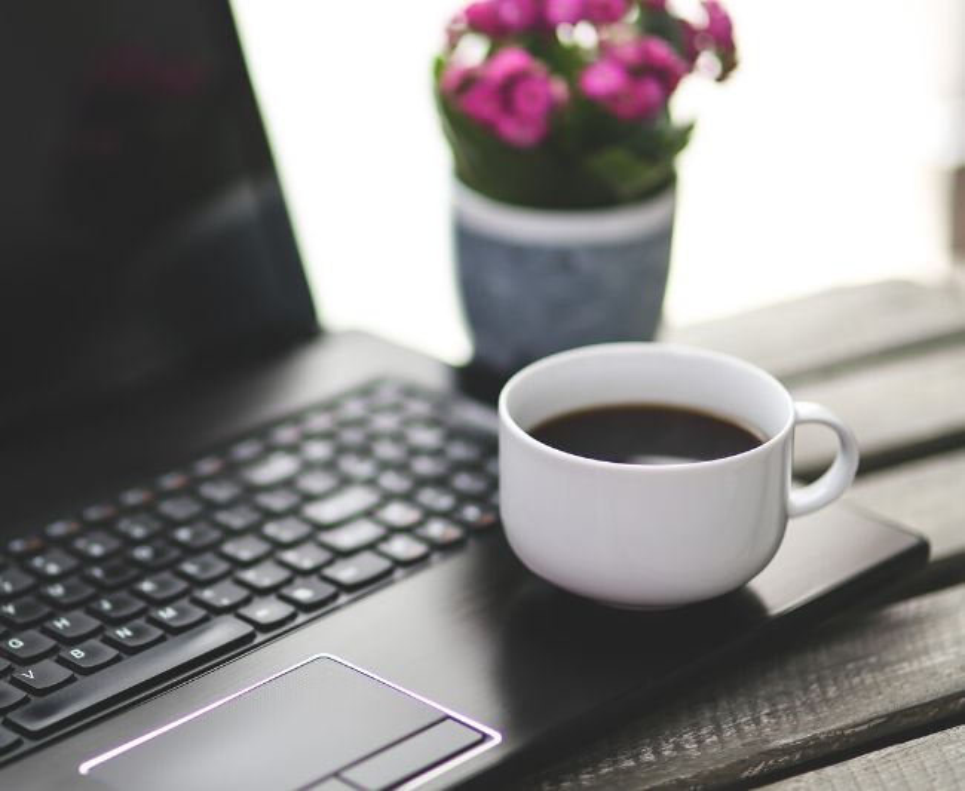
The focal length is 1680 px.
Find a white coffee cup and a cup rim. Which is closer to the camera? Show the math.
White coffee cup: at (653, 500), depth ≈ 51.2 cm
Cup rim: at (637, 348), depth ≈ 58.2 cm
Compare the depths: 51.2 < 58.2
Closer to the camera: white coffee cup
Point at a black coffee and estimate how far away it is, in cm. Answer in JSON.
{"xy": [648, 434], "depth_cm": 57.1}
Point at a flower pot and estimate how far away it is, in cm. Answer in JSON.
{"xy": [558, 276], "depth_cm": 73.0}
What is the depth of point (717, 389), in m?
0.575
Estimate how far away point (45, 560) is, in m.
0.570
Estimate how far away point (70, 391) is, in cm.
67.7
